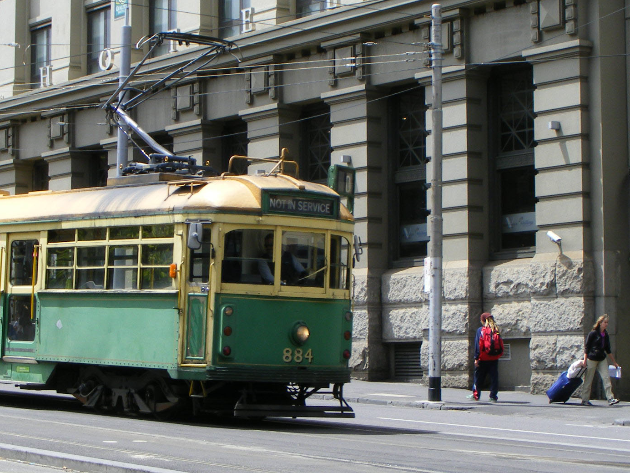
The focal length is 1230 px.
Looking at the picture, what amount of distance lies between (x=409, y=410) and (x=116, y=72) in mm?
15366

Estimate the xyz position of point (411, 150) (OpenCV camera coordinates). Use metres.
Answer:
(2.19, -1.95, 28.14)

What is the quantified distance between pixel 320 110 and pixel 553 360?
8.89 meters

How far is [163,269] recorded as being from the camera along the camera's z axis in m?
16.3

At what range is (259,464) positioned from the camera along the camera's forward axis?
12.0 metres

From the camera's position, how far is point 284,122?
98.2 feet

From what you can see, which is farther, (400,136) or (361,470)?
(400,136)

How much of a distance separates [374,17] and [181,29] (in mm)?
7255

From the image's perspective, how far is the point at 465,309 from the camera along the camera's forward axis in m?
25.9

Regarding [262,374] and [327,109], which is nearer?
[262,374]

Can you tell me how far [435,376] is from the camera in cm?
2302

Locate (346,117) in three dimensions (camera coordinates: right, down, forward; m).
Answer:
(0.72, -2.74, 28.43)

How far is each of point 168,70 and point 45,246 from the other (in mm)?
14742

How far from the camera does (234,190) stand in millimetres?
16206

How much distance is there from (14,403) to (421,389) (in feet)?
31.8

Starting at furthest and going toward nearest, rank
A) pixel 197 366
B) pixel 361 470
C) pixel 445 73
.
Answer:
1. pixel 445 73
2. pixel 197 366
3. pixel 361 470

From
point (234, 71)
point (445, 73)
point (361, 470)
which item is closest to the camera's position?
point (361, 470)

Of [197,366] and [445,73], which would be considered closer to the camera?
[197,366]

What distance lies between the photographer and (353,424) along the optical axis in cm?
1791

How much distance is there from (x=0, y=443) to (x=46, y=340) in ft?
16.5

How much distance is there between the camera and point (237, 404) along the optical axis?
641 inches

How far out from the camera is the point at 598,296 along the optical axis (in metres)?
23.9

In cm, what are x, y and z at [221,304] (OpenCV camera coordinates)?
(-121, 88, 1586)
